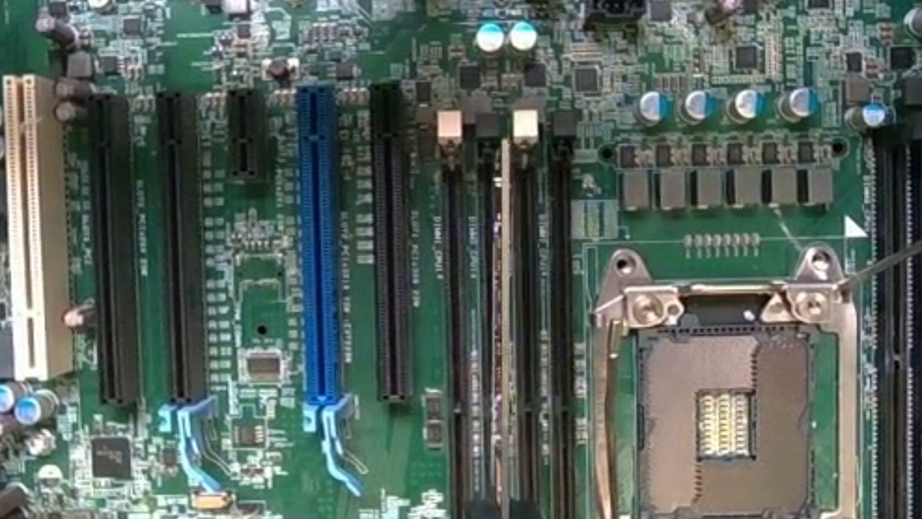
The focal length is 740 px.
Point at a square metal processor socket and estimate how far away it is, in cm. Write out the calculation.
Location: (726, 419)
Edge pixels: (642, 428), (810, 428)
Apparent size = 810 - 642 = 168 px
True size ~ 4.9 cm
Depth = focal length * true size / apparent size = 740 * 4.9 / 168 = 21.6 cm
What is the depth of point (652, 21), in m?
0.212
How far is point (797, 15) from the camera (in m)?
0.211
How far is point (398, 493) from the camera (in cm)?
21.9
